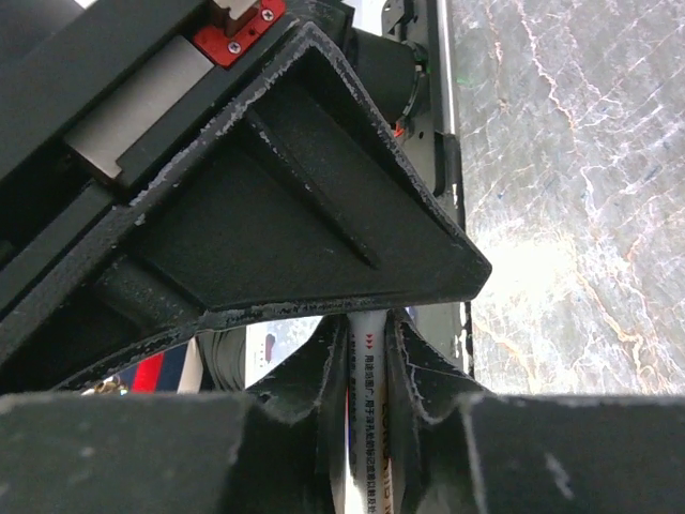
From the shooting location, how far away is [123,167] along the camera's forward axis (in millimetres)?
80

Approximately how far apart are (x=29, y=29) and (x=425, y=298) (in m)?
0.10

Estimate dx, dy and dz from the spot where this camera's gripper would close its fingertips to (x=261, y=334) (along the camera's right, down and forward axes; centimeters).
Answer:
(-13.3, 10.3, 57.9)

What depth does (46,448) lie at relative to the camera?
0.03 meters

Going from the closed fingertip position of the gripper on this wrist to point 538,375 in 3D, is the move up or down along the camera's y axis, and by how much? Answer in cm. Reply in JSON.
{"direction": "down", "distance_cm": 4.7}

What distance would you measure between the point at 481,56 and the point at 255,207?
26.4 cm

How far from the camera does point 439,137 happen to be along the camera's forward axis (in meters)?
0.33

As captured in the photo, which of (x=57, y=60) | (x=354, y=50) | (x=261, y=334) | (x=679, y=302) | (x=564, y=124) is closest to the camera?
(x=57, y=60)

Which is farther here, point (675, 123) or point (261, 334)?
point (261, 334)

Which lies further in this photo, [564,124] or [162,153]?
[564,124]

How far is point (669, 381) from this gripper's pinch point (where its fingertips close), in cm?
13.7

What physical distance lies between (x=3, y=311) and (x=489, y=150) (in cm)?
27.5

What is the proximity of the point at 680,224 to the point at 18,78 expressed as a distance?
0.22 m

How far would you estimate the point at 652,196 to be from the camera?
0.20 metres

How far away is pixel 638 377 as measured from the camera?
195 millimetres

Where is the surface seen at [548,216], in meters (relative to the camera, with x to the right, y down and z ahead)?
(0.113, -0.022, 0.246)

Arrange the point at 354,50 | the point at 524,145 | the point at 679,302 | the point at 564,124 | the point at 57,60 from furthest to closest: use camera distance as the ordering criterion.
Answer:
the point at 354,50
the point at 524,145
the point at 564,124
the point at 679,302
the point at 57,60

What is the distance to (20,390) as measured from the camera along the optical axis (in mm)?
84

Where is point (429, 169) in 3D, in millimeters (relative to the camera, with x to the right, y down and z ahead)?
(64, -64, 334)

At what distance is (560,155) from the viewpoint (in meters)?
0.24

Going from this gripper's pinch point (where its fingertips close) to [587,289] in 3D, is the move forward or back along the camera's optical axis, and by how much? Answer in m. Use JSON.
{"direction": "forward", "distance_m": 0.072}

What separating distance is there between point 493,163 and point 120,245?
0.25 m

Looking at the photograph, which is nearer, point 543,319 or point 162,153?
point 162,153

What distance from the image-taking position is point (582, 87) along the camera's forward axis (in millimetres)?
232

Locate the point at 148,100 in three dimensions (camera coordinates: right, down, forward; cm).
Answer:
(-3.4, -2.7, 8.2)

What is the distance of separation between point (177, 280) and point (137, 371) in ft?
3.38

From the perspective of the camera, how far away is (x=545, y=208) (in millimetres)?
249
